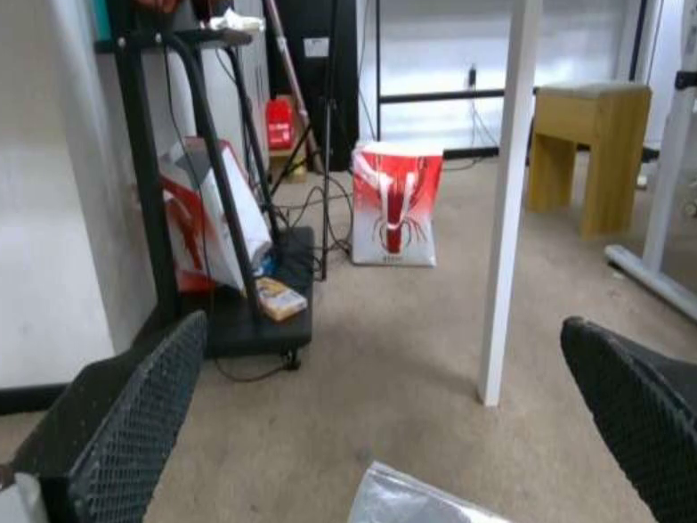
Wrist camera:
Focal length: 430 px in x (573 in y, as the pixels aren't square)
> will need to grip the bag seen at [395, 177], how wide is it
0.27m.
